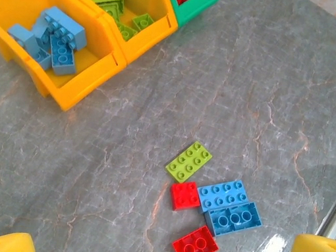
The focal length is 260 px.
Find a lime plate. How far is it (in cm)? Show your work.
Pixel: (189, 161)
Opposite edges: (180, 153), (196, 171)
Apparent size = sqrt((196 - 180)^2 + (171 - 153)^2) = 24 px
Actual size ≈ 3.4 cm
Distance = focal length * actual size / apparent size = 260 * 3.4 / 24 = 36.8 cm
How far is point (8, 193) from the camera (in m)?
0.321
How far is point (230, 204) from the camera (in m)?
0.331
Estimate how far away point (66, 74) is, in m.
0.399
